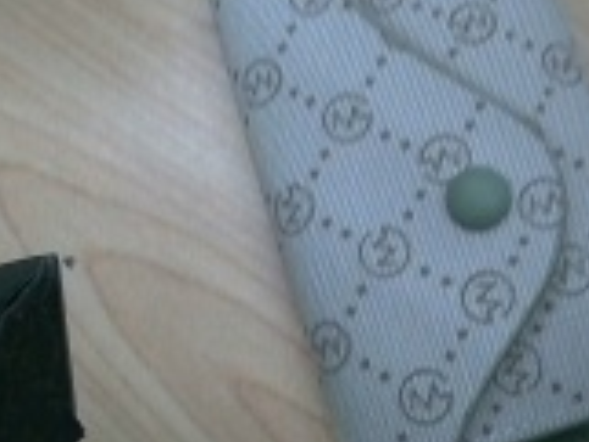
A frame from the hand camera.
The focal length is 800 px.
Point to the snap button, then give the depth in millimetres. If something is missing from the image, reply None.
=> (481,199), 127 mm
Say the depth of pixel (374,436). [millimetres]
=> 124
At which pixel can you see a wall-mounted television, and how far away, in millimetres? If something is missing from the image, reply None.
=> None
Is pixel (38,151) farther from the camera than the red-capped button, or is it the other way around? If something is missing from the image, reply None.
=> None
